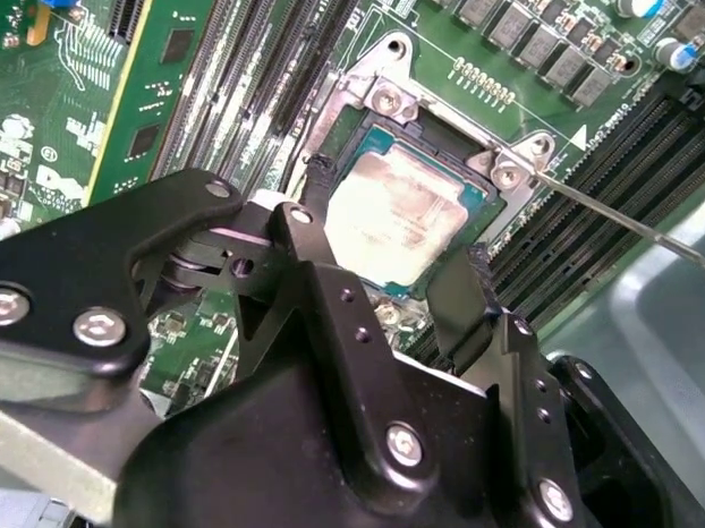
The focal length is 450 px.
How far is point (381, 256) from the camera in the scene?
16.1 centimetres

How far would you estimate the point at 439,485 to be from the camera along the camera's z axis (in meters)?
0.068

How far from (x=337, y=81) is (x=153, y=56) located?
0.051m

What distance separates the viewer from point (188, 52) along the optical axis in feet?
0.400

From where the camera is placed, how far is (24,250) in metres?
0.064

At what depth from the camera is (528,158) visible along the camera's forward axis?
0.477 ft

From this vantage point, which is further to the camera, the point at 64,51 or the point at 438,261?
the point at 438,261

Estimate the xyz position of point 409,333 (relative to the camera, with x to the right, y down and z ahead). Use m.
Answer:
(0.024, 0.029, 0.191)

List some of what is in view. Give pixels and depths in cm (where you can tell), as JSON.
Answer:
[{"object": "cpu", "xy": [389, 214], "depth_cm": 15.0}, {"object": "thin wire locking lever", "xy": [629, 222]}]

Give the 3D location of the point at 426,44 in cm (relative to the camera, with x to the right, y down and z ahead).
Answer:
(2.1, -6.3, 12.8)

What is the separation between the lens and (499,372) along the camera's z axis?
0.324 feet

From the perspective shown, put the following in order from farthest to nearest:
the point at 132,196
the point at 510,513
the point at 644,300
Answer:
1. the point at 644,300
2. the point at 132,196
3. the point at 510,513

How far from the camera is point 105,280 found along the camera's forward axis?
0.067 metres

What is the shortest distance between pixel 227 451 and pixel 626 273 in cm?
16.7

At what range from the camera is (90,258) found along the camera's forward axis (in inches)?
2.71

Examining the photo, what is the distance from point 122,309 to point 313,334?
0.031m

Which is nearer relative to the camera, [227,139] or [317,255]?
[317,255]

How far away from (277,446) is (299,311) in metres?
0.030
